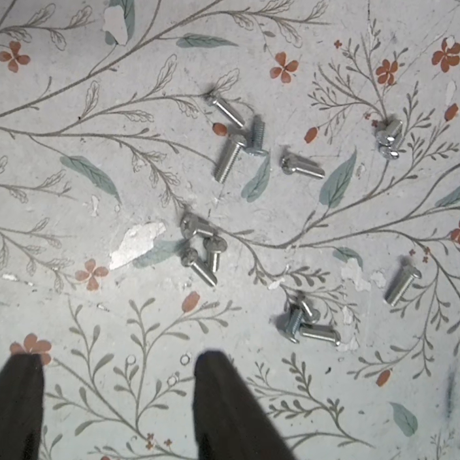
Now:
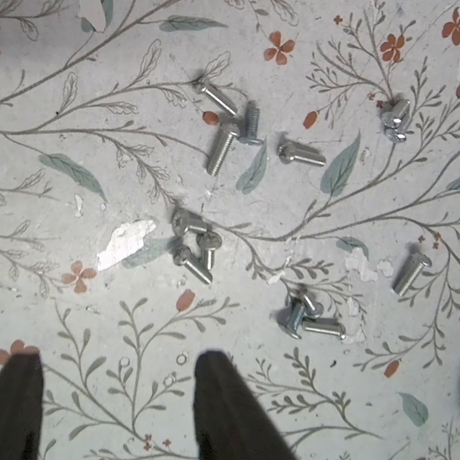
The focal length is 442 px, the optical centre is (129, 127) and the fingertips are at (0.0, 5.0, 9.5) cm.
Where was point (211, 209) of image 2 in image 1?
[218, 215]
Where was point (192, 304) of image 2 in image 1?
[197, 305]
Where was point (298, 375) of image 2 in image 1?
[294, 380]
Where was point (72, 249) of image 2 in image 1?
[87, 248]
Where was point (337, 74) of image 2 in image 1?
[336, 94]
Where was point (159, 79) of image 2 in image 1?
[174, 91]
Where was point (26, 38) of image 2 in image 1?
[54, 48]
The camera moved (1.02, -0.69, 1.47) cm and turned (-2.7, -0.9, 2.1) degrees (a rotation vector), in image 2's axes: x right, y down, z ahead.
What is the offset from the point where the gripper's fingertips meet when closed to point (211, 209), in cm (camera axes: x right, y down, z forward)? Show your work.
In image 1: (218, 215)
Lens distortion: small
With the camera's turn undone = (218, 215) rotated by (2.7, 0.9, -2.1) degrees = (227, 190)
Parallax in y = 190 - 209 = -19 px
Pixels from centre = 190 - 127 = 63 px
Depth = (focal length · move down - pixels from centre · move ahead) / parallax = (442 · (-0.69) - 63 · 1.47) / (-19) = (-304.98 - 92.61) / (-19) = -397.59 / (-19) = 20.9 cm
Right of the camera ≈ 3.9 cm
Down from the camera ≈ 3.7 cm
From the fingertips = (right, down, depth) - fingertips = (3.9, 3.7, 20.9) - (0.0, 5.0, 9.5) = (3.9, -1.3, 11.4) cm
Between the fingers? no
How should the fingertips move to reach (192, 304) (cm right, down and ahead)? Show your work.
In image 1: (197, 305)
Lens distortion: small
With the camera's turn undone = (197, 305) rotated by (2.7, 0.9, -2.1) degrees = (209, 279)
Parallax in y = 279 - 304 = -25 px
Pixels from centre = 279 - 127 = 152 px
Depth = (focal length · move down - pixels from centre · move ahead) / parallax = (442 · (-0.69) - 152 · 1.47) / (-25) = (-304.98 - 223.44) / (-25) = -528.42 / (-25) = 21.1 cm
Right of the camera ≈ 3.0 cm
Down from the camera ≈ 7.9 cm
From the fingertips = (right, down, depth) - fingertips = (3.0, 7.9, 21.1) - (0.0, 5.0, 9.5) = (3.0, 2.9, 11.6) cm
Between the fingers? no
